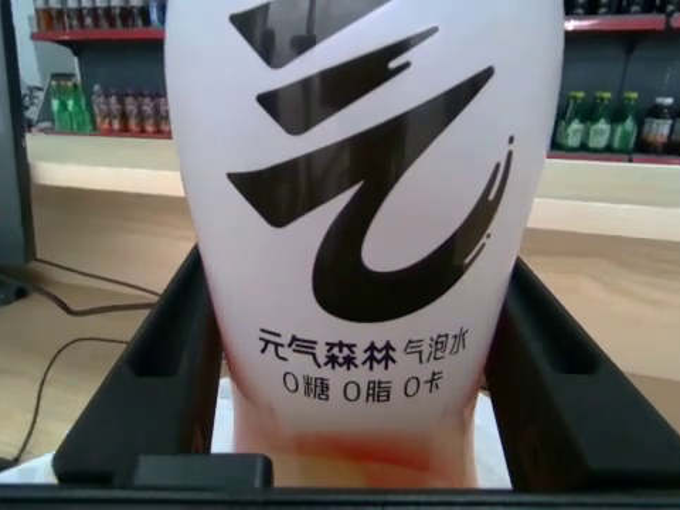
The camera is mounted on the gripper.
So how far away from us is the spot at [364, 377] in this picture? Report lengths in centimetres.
Close to 8 cm.

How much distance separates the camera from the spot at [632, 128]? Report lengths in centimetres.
162 cm from the camera.

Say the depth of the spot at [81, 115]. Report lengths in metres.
I'd estimate 1.72 m.

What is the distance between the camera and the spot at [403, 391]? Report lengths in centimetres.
Depth: 8 cm.

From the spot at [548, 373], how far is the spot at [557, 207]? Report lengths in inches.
Looks like 9 in.

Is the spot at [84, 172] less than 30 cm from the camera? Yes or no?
No

